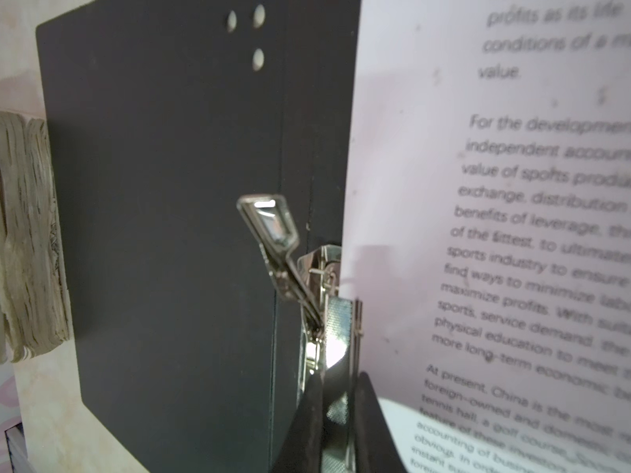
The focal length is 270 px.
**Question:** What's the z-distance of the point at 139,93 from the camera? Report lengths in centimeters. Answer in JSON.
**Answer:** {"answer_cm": 15.8}

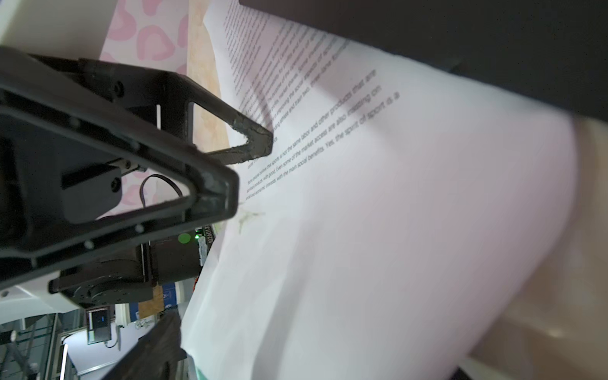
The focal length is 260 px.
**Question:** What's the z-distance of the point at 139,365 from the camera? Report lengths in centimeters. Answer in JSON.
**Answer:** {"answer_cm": 6.8}

